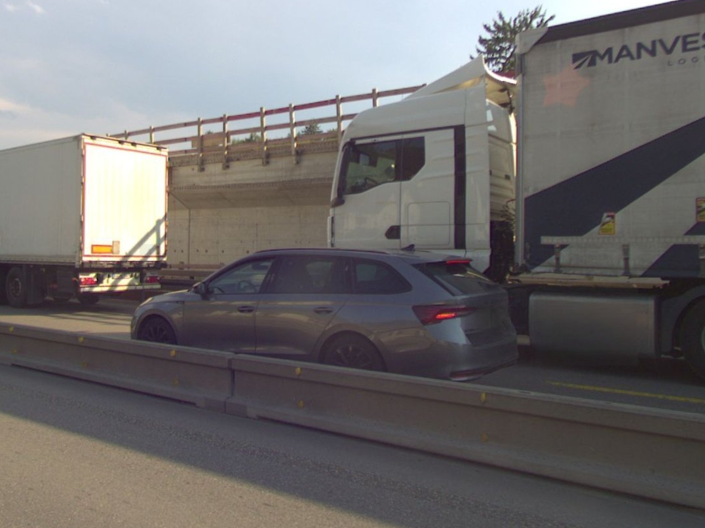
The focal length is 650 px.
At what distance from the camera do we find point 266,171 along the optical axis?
19.4 metres

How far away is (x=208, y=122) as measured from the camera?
20.4 m

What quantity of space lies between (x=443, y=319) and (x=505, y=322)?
52 cm

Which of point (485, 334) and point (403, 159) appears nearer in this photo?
point (485, 334)

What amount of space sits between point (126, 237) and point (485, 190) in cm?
877

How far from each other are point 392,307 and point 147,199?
1040 cm

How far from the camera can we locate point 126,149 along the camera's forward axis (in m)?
14.3

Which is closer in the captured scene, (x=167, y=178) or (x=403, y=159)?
(x=403, y=159)

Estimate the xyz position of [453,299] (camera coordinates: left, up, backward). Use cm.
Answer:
(-83, -30, -579)

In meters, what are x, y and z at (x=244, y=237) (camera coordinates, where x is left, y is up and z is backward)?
(3.54, 0.85, -21.30)

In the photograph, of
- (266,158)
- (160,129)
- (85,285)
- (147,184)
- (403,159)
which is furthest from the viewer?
(160,129)

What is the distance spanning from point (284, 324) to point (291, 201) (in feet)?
44.7

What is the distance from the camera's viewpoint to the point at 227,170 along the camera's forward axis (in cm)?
2016

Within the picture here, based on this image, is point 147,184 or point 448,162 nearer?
point 448,162

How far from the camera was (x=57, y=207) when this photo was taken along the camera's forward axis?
14.0m

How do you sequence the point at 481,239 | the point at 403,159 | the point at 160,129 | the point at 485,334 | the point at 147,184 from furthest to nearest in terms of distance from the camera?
1. the point at 160,129
2. the point at 147,184
3. the point at 403,159
4. the point at 481,239
5. the point at 485,334

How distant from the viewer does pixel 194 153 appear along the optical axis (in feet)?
68.2

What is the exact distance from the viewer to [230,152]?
65.7 ft

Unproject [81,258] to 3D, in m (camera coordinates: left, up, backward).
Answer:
(5.86, 0.10, -13.51)

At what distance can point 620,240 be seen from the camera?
788 centimetres

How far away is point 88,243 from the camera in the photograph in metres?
13.2

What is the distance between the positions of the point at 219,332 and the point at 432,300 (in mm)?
2436

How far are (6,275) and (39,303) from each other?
68.6 inches
